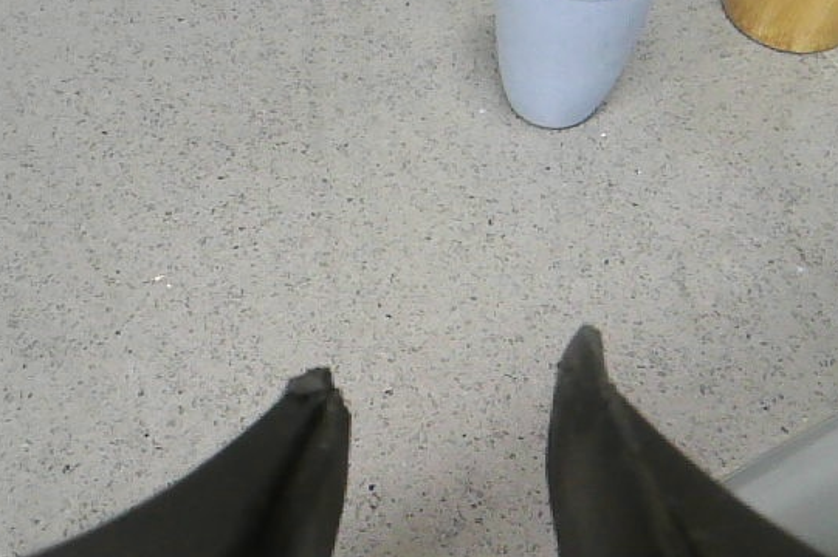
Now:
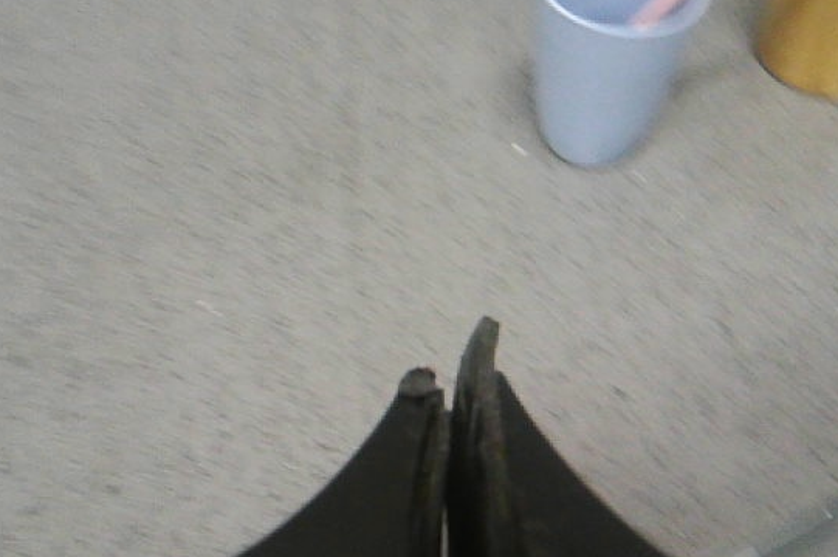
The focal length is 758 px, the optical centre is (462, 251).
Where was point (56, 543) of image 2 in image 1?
[10, 522]
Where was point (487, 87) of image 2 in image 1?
[446, 47]
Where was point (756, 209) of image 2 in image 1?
[719, 168]
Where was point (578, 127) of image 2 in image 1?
[537, 87]
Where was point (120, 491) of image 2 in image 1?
[73, 468]
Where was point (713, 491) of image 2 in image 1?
hidden
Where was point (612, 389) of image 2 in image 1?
hidden
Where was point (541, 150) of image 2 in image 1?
[502, 112]
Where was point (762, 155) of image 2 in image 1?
[726, 112]
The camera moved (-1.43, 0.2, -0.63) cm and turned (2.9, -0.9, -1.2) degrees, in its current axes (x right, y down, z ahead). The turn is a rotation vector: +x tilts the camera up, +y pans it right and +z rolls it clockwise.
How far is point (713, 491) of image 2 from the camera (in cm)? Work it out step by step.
In image 1: hidden, so can't triangulate
Estimated depth ≈ 32.8 cm
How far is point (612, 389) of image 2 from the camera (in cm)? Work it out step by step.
In image 1: hidden, so can't triangulate
Estimated depth ≈ 35.3 cm
